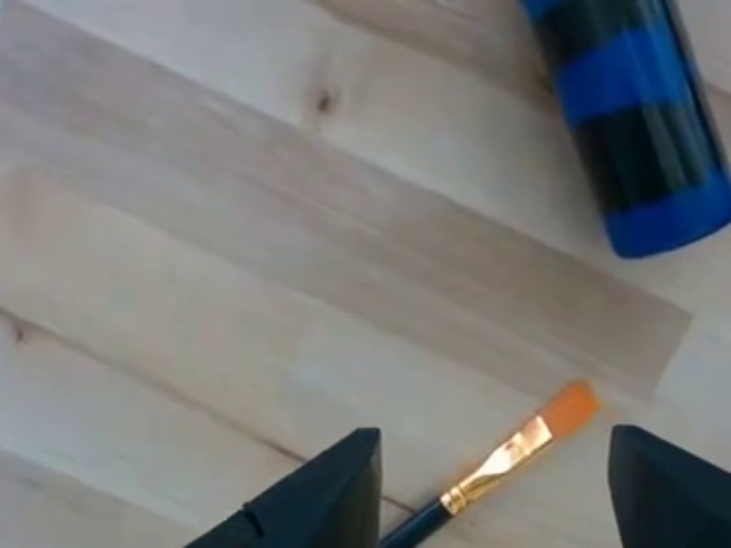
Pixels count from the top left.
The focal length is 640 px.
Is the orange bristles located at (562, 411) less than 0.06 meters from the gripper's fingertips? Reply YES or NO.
NO

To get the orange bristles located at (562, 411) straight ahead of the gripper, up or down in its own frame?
down

